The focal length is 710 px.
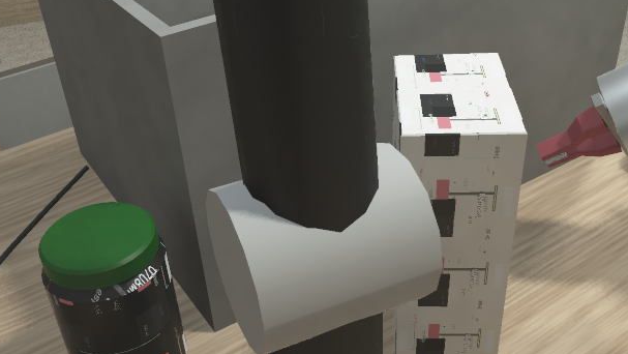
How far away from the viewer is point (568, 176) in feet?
2.077

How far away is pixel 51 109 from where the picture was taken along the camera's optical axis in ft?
7.566

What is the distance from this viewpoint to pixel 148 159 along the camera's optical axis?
48.7 cm

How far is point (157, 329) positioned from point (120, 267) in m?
0.056

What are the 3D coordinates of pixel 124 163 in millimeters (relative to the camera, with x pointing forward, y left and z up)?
(554, 148, 11)

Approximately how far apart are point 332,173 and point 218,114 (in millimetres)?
159

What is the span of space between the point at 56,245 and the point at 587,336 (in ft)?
1.129

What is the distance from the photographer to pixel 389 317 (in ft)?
1.645

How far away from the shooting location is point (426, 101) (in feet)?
1.280

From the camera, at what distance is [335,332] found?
12.41 inches

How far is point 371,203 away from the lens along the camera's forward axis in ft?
0.968

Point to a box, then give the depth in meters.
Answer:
[469, 201], 0.383 meters

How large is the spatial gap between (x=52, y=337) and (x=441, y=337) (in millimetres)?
271

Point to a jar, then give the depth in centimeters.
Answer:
[114,300], 39.9 centimeters

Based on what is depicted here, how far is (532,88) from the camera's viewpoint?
22.54 inches

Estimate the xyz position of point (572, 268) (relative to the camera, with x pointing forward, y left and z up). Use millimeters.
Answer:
(534, -192, -68)
